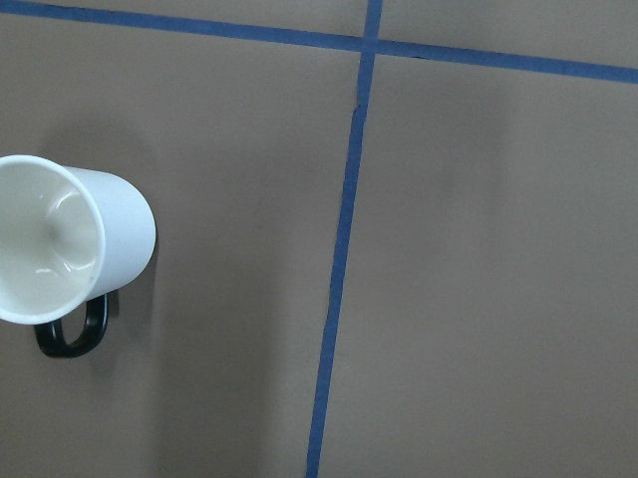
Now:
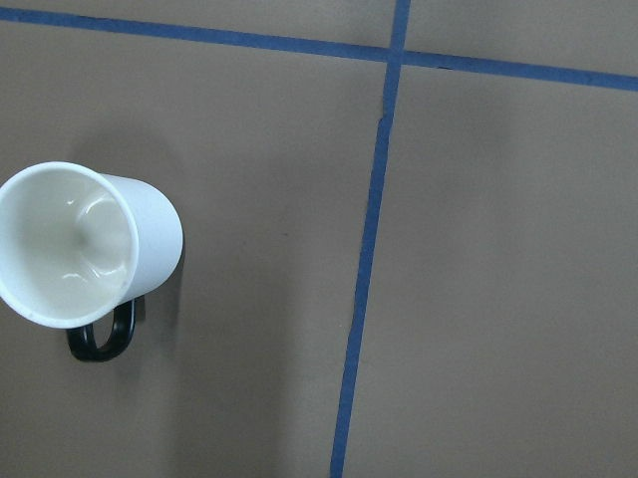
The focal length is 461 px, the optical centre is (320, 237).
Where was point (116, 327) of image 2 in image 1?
[88, 322]
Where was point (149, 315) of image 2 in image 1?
[122, 309]
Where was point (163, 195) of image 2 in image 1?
[135, 188]
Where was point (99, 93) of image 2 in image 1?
[68, 84]
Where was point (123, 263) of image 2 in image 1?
[94, 258]
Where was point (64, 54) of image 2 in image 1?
[32, 44]
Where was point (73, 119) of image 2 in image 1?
[42, 110]
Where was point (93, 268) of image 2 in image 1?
[64, 263]
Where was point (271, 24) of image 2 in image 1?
[243, 13]
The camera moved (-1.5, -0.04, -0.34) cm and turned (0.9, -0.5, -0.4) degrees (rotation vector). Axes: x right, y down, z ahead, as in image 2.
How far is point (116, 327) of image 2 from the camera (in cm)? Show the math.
In image 1: (88, 322)
Lens distortion: small
Corrected for the turn = (88, 322) rotated by (-0.9, 0.5, 0.4) degrees = (92, 328)
Disparity in x = 92 - 116 = -24 px
Pixels from centre = 92 - 320 = -228 px
Depth = (focal length * move right - pixels from centre * move ahead) / disparity = (461 * (-1.5) - (-228) * (-0.34)) / (-24) = (-691.5 - 77.52) / (-24) = -769.02 / (-24) = 32.0 cm
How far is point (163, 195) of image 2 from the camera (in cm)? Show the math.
In image 1: (135, 188)
Lens distortion: small
Corrected for the turn = (135, 188) rotated by (-0.9, 0.5, 0.4) degrees = (140, 194)
Disparity in x = 140 - 163 = -23 px
Pixels from centre = 140 - 320 = -180 px
Depth = (focal length * move right - pixels from centre * move ahead) / disparity = (461 * (-1.5) - (-180) * (-0.34)) / (-23) = (-691.5 - 61.2) / (-23) = -752.7 / (-23) = 32.7 cm
